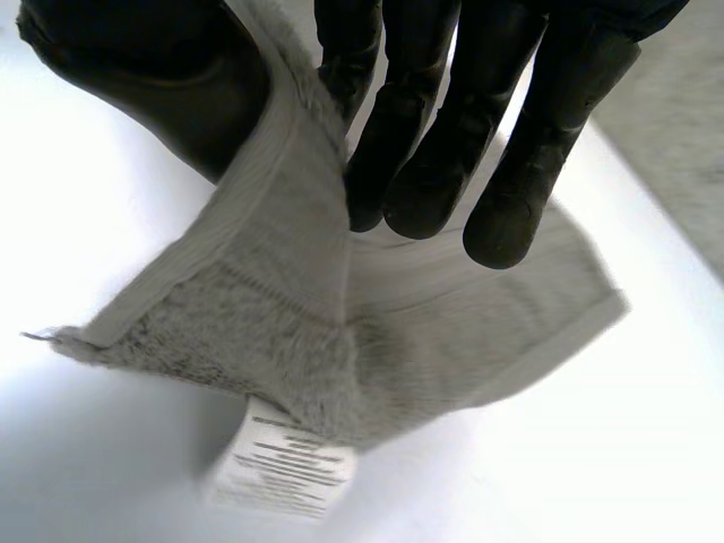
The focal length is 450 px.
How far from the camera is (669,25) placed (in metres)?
0.560

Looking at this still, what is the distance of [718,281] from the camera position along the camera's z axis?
22.52 inches

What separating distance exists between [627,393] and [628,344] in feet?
0.173

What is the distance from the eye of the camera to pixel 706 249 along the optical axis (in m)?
0.579

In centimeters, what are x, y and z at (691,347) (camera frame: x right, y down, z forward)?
(34.5, 8.3, 45.7)

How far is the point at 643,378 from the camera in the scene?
0.394 metres

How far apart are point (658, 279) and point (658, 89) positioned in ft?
0.878

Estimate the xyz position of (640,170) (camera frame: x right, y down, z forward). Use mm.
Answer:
(394, -136, 615)

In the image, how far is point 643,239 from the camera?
533mm

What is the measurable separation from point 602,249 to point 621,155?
0.237 meters

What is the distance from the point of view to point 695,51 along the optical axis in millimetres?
548

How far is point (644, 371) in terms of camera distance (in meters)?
0.400

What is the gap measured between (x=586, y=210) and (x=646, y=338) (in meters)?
0.155

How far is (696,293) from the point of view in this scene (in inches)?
20.69

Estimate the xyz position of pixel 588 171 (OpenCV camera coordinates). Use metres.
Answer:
(0.291, -0.122, 0.559)

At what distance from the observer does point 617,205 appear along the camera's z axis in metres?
0.546
